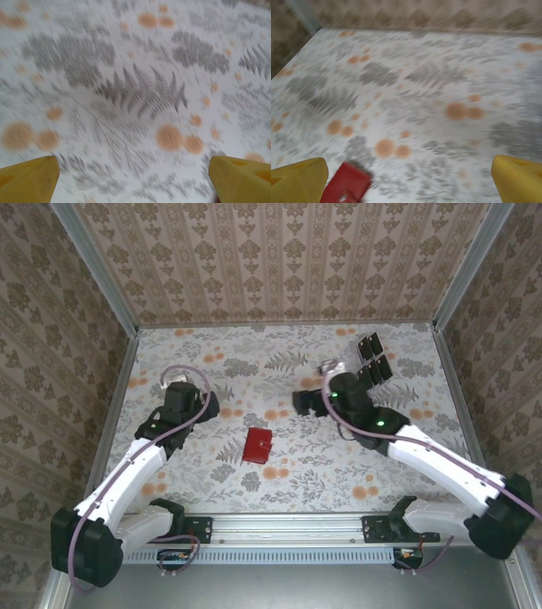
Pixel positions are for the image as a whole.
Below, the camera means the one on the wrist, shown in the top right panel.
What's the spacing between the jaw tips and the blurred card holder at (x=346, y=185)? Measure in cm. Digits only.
28.1
